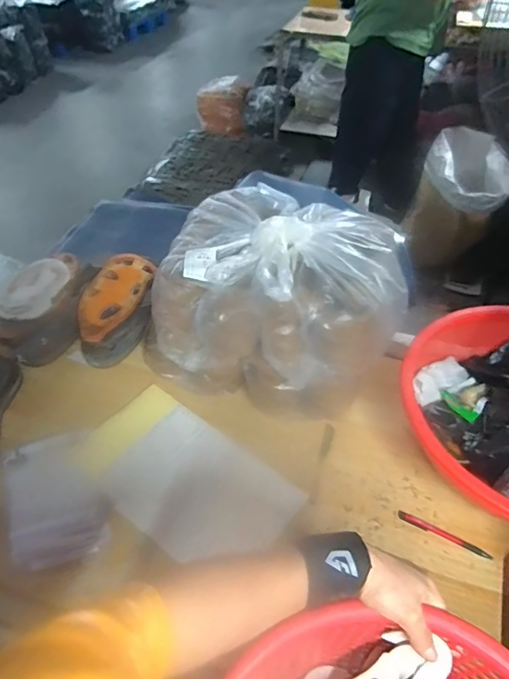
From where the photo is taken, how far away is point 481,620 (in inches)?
24.26

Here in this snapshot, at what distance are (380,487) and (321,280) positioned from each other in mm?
369

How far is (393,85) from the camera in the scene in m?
2.175

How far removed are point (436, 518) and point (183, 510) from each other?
0.394m

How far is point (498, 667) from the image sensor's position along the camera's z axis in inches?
15.13

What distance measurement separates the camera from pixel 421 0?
1.938 meters

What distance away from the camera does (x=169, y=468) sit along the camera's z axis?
2.410 feet

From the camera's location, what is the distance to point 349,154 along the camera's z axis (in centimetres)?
247.8

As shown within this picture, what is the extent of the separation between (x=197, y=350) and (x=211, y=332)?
0.061m

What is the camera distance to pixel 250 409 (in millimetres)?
842

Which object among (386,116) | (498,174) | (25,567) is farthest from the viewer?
(386,116)

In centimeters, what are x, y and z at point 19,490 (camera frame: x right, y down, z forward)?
(-35.9, 23.1, 68.0)

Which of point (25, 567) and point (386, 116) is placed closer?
point (25, 567)

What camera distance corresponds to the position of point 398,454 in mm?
827

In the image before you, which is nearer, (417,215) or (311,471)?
(311,471)

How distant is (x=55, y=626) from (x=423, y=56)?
253.7cm

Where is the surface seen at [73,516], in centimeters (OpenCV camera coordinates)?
(-27.0, 26.4, 66.6)

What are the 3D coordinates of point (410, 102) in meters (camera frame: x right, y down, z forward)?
(0.753, -1.147, 2.325)

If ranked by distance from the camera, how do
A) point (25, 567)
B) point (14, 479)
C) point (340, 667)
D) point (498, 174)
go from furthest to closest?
point (498, 174)
point (14, 479)
point (25, 567)
point (340, 667)

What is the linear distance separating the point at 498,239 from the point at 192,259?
1.911 m

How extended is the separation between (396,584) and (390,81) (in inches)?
90.90

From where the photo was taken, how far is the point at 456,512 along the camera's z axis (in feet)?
2.357

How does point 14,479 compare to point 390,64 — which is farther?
point 390,64
